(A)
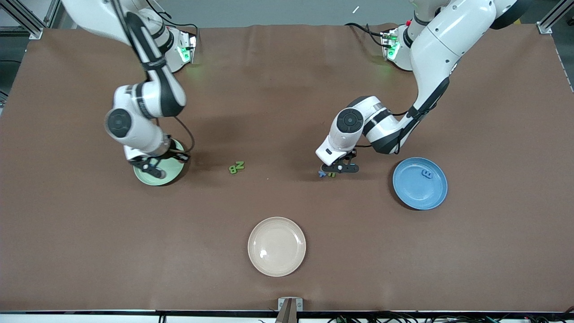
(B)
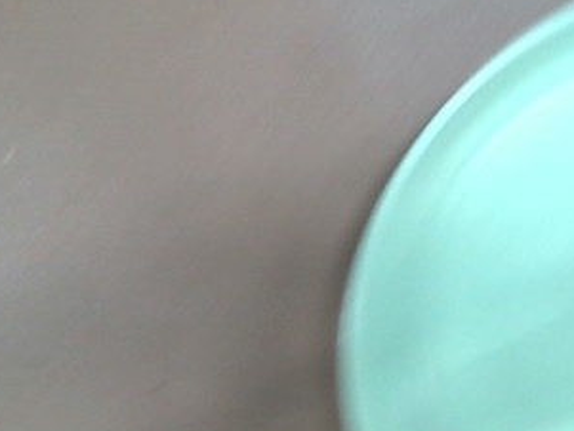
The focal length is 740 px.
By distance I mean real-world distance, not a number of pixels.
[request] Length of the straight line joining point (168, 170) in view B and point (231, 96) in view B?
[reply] About 1.1 inches
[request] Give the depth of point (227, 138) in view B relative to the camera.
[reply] About 8.6 inches
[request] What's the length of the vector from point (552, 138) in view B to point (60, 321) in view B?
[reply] About 6.1 inches
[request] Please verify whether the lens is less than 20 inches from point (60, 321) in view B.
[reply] Yes
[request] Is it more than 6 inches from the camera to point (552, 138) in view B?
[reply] Yes
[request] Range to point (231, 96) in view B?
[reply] About 8.5 inches
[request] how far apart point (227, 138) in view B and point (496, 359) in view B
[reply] About 4.0 inches
